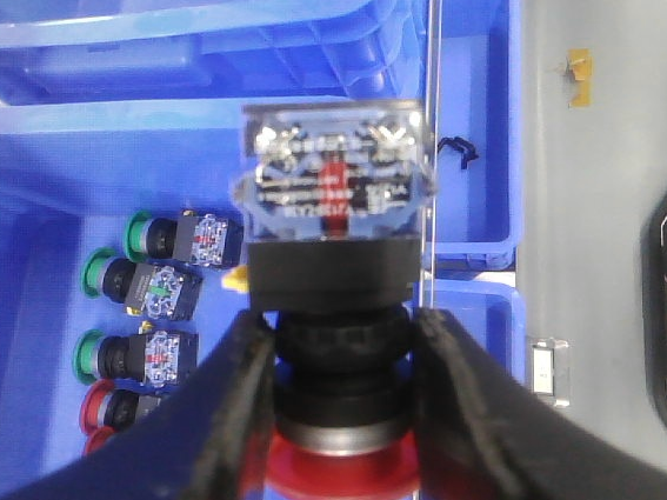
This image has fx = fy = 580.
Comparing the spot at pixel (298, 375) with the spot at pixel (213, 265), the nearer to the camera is the spot at pixel (298, 375).
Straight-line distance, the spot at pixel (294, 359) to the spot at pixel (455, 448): 3.4 centimeters.
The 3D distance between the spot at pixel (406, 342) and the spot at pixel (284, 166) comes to 4.1 centimeters.
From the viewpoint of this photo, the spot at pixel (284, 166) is 10.0 centimeters away.
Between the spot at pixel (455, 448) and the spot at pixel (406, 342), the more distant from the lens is the spot at pixel (406, 342).
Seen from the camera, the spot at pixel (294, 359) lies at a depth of 10.6 centimeters.
